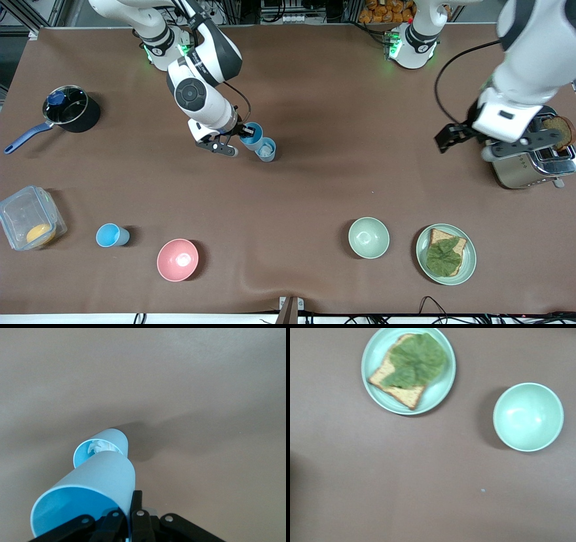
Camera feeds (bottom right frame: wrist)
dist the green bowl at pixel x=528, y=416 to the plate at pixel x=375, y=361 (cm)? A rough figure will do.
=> Best guess: 35 cm.
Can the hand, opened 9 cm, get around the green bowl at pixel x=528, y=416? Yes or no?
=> no
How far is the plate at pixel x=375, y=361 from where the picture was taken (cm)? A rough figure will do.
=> Maybe 55 cm.
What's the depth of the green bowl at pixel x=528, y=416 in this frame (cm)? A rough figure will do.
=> It's 54 cm away.
